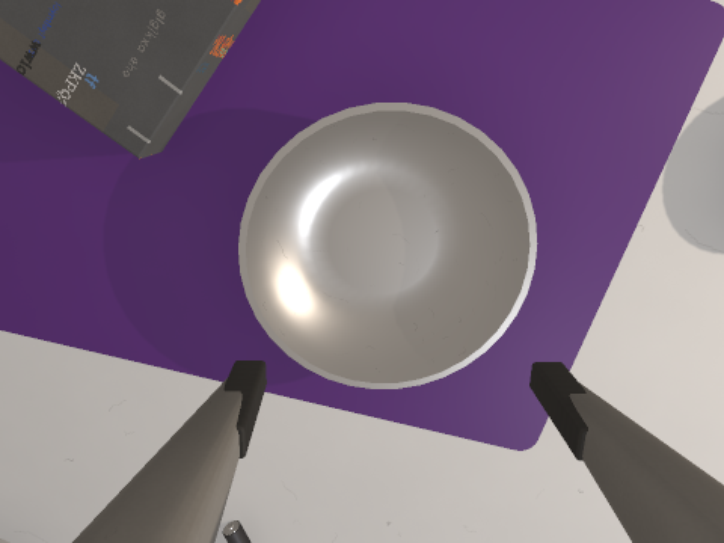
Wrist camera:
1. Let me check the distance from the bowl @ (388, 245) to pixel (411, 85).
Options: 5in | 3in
3in
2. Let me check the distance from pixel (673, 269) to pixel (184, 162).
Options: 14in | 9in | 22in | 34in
9in
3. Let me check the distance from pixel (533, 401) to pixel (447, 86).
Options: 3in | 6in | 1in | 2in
6in
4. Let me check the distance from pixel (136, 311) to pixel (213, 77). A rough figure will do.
5in
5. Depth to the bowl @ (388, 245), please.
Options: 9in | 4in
9in
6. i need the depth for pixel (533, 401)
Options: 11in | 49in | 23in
11in
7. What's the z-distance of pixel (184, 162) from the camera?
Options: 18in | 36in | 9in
9in
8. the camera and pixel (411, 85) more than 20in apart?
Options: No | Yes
No
